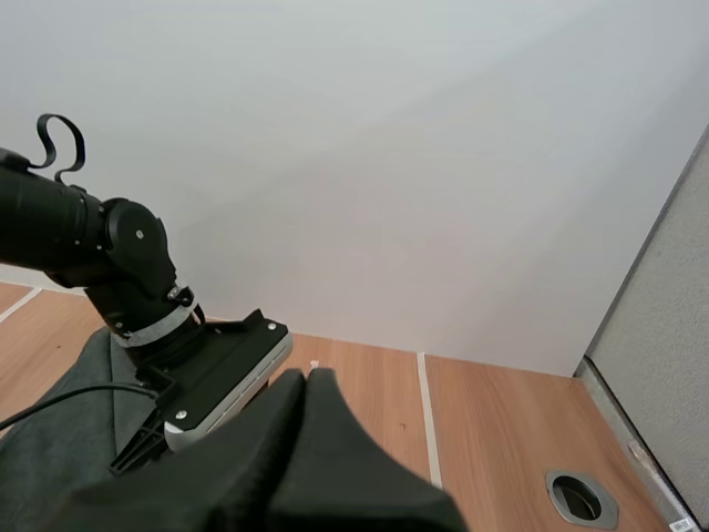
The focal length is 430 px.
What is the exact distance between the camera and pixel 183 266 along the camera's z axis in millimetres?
635

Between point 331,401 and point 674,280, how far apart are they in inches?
24.12

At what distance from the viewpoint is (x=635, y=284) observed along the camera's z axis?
2.015ft

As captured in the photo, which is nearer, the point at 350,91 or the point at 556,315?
the point at 350,91

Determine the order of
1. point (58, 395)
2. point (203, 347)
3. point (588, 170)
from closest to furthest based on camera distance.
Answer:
point (203, 347) → point (58, 395) → point (588, 170)

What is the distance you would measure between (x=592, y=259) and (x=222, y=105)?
53.8 cm

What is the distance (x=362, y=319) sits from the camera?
66.7 centimetres

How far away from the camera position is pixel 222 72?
1.646 ft

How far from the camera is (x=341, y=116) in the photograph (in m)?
0.522

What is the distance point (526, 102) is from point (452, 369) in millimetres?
396

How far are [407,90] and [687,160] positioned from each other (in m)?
0.366

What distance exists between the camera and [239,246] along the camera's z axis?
61.4 centimetres

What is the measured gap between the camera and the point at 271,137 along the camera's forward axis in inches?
21.14

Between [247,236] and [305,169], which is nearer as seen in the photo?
[305,169]

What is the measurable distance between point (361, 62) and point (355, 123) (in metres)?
0.069

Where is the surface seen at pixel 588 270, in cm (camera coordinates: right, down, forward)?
(33.1, 0.3, 61.5)

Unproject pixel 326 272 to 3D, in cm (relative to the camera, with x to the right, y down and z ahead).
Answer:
(-4.8, 0.4, 62.9)

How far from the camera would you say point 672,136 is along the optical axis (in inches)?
20.64

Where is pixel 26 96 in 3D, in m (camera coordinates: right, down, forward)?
(-0.411, -0.212, 0.524)

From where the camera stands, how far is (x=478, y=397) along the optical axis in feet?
2.056

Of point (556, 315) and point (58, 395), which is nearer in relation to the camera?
point (58, 395)

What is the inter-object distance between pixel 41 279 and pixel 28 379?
0.210 m

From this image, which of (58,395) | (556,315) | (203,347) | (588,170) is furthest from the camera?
(556,315)
